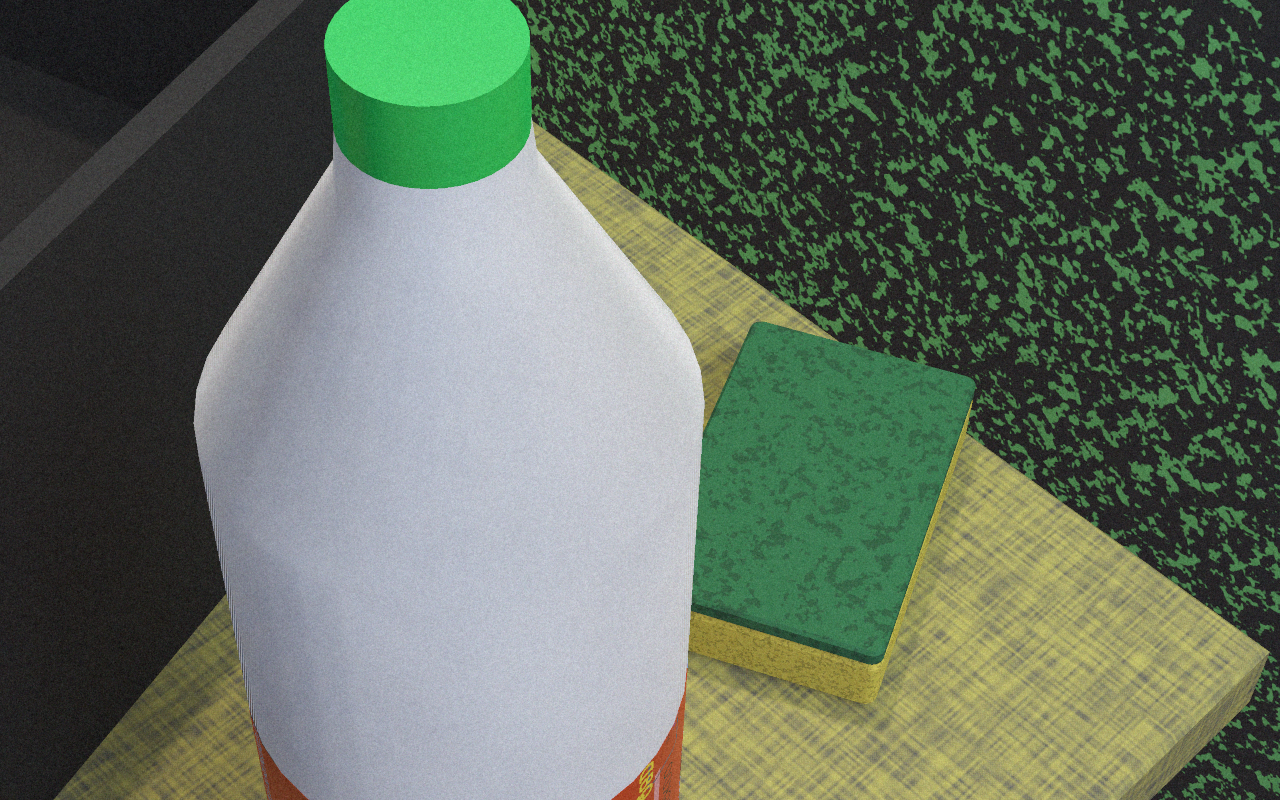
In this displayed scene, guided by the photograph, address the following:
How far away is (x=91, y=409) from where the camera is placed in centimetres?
53.0

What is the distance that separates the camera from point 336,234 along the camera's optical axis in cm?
33.3

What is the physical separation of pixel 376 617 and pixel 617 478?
4.5cm

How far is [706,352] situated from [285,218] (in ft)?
0.561

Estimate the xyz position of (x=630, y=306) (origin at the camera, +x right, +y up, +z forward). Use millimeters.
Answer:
(-2, 15, 357)

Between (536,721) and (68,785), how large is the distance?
25.7 centimetres

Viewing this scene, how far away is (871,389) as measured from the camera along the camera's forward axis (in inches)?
25.91

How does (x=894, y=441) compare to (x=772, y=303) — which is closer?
(x=894, y=441)

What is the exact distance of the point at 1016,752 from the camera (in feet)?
1.982

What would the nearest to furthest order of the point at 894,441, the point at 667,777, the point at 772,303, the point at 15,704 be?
1. the point at 667,777
2. the point at 15,704
3. the point at 894,441
4. the point at 772,303

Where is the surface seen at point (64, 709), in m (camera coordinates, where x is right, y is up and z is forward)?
(-0.152, -0.082, 0.574)

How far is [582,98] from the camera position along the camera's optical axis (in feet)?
3.244

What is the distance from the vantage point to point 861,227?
88.5cm

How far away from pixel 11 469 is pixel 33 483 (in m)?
0.012

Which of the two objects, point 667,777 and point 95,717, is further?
point 95,717

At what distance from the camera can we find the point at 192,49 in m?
0.731

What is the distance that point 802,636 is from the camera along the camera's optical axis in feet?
1.963
